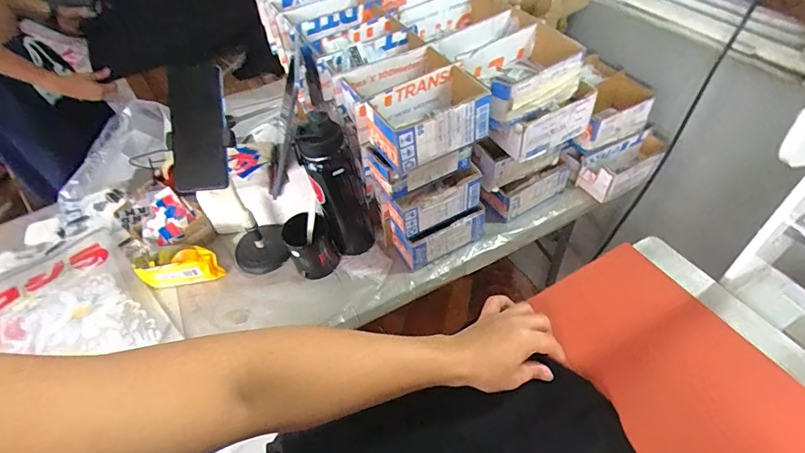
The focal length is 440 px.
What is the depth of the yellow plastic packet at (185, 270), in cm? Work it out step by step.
Edges: (135, 273), (217, 260)
Actual size ~ 15.2 cm
Apparent size = sqrt((217 - 135)**2 + (273 - 260)**2) = 83 px
Distance from the camera = focal length * actual size / apparent size = 440 * 15.2 / 83 = 80.6 cm
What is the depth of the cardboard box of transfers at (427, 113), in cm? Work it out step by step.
Edges: (371, 144), (489, 90)
Actual size ~ 18.2 cm
Apparent size = sqrt((489 - 371)**2 + (144 - 90)**2) = 130 px
Distance from the camera = focal length * actual size / apparent size = 440 * 18.2 / 130 = 61.6 cm
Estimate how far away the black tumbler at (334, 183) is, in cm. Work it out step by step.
Edges: (309, 114), (368, 250)
Actual size ~ 25.1 cm
Apparent size = sqrt((368 - 309)**2 + (250 - 114)**2) = 148 px
Distance from the camera = focal length * actual size / apparent size = 440 * 25.1 / 148 = 74.6 cm
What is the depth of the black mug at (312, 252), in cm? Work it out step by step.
Edges: (297, 214), (324, 277)
Actual size ~ 12.3 cm
Apparent size = sqrt((324 - 297)**2 + (277 - 214)**2) = 69 px
Distance from the camera = focal length * actual size / apparent size = 440 * 12.3 / 69 = 78.4 cm
